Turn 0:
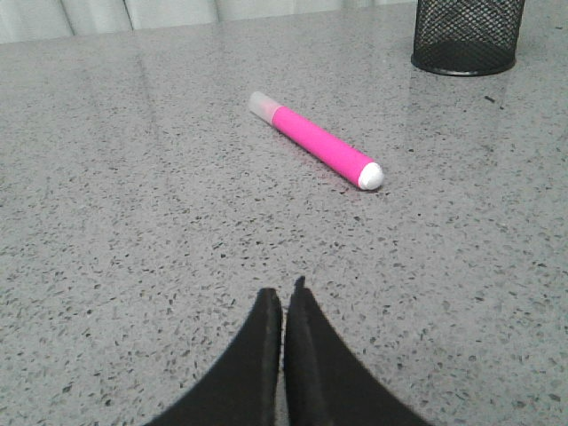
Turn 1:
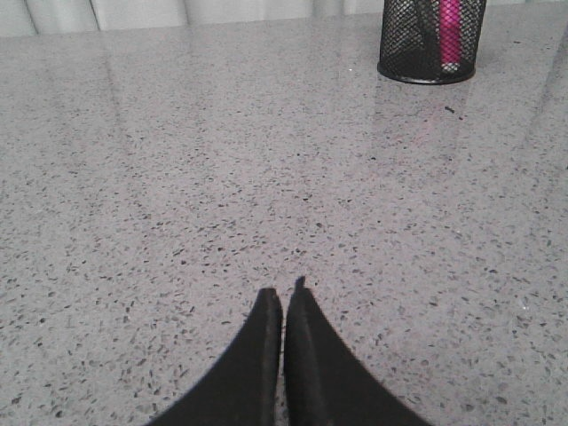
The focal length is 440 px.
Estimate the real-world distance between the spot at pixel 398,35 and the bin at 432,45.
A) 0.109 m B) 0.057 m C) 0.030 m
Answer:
C) 0.030 m
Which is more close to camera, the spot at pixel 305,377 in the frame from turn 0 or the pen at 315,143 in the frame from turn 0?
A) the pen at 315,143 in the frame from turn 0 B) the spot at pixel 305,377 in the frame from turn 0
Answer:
B) the spot at pixel 305,377 in the frame from turn 0
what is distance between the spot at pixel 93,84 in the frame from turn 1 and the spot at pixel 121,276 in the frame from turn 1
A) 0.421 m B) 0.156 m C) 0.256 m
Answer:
C) 0.256 m
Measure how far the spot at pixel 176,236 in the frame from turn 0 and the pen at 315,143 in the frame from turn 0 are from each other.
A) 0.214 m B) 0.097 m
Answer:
B) 0.097 m
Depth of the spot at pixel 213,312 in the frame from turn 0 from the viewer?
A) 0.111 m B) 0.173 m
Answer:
B) 0.173 m
